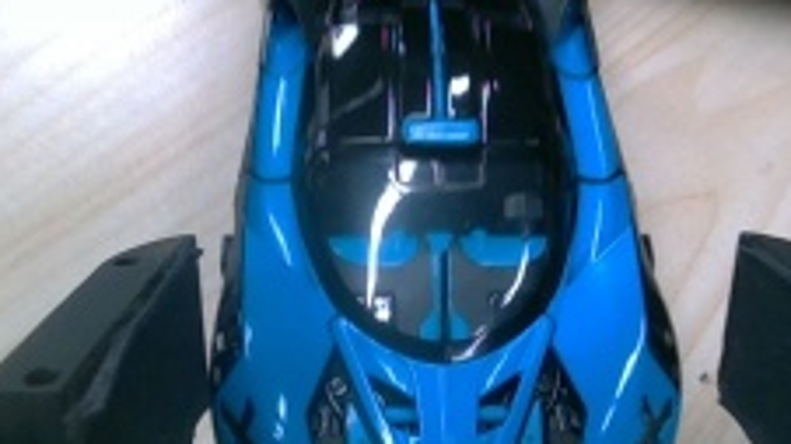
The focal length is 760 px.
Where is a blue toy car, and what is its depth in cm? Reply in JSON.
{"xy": [446, 386], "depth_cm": 10.5}
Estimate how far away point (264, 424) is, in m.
0.107
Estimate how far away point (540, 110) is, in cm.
12.0
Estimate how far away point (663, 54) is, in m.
0.175
